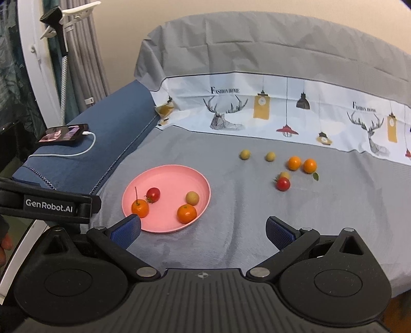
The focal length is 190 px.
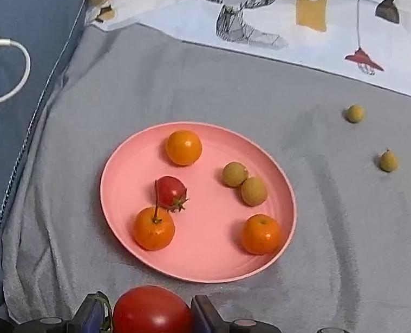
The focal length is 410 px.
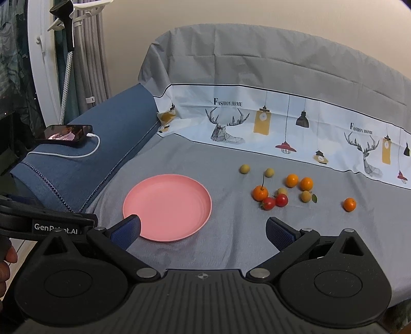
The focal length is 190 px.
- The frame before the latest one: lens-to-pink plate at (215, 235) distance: 40 centimeters
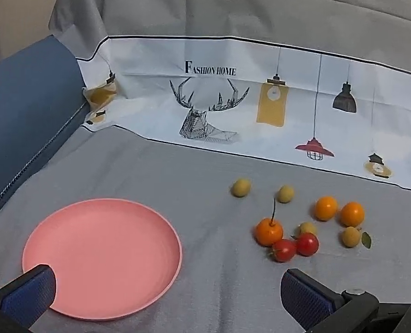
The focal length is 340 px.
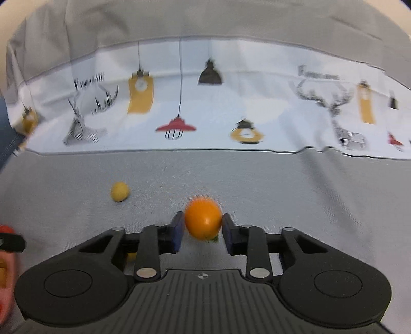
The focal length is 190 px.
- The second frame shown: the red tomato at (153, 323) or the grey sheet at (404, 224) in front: the red tomato
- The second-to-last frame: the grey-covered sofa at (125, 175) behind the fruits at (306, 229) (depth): 10 centimeters
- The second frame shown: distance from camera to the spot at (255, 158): 46 centimeters
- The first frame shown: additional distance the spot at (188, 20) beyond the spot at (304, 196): 20 centimeters
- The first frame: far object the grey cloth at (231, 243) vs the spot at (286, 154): the spot at (286, 154)
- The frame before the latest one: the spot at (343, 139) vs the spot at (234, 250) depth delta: 26 centimeters
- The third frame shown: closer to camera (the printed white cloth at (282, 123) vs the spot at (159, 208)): the spot at (159, 208)
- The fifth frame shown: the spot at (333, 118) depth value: 37 centimeters
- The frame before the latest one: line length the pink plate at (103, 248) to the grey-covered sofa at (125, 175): 18 centimeters
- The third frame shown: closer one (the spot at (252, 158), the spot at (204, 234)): the spot at (204, 234)
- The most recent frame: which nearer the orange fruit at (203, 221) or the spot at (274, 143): the orange fruit at (203, 221)
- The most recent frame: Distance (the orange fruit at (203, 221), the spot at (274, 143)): 26 centimeters
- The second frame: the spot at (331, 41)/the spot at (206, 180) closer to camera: the spot at (206, 180)
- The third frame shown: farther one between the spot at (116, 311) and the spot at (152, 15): the spot at (152, 15)
